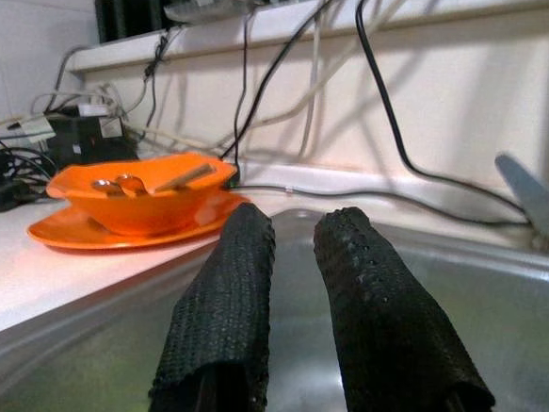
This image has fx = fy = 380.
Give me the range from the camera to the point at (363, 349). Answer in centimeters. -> Estimated at 6.7 cm.
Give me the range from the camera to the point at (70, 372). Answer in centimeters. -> Looks like 23.0 cm.
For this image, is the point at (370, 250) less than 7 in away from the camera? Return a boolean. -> true
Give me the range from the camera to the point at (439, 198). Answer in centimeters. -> Close to 40.3 cm.
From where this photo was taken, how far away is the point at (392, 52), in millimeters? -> The point at (392, 52) sits about 406 mm away.
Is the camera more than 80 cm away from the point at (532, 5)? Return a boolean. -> false
